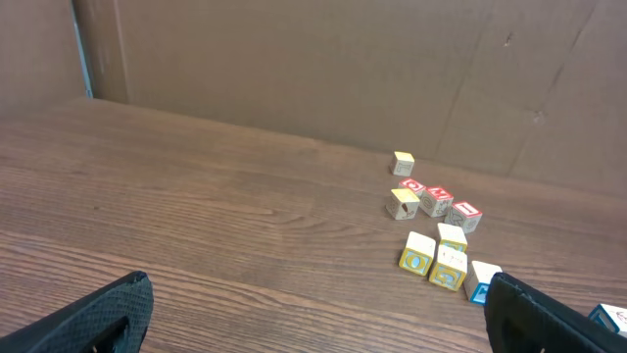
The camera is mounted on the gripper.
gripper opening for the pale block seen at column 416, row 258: 0.029 m.
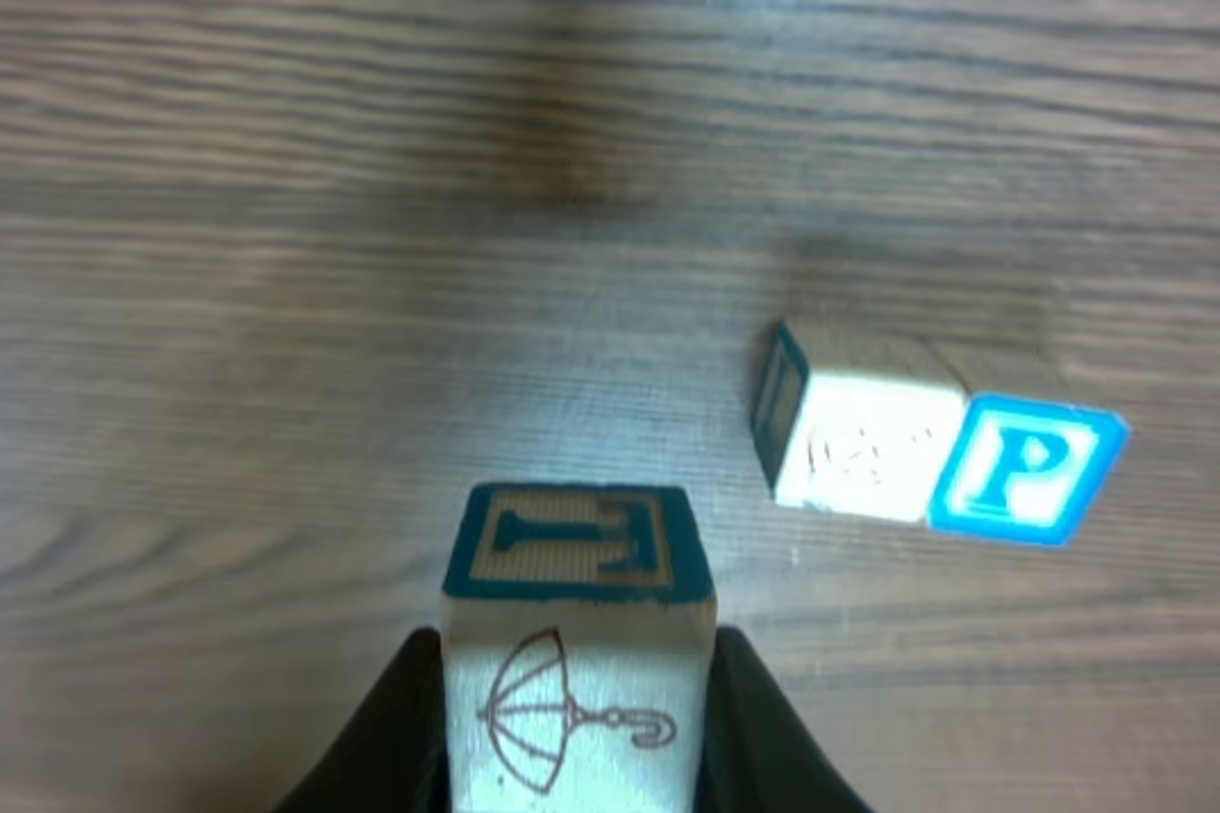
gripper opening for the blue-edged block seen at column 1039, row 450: 0.030 m.
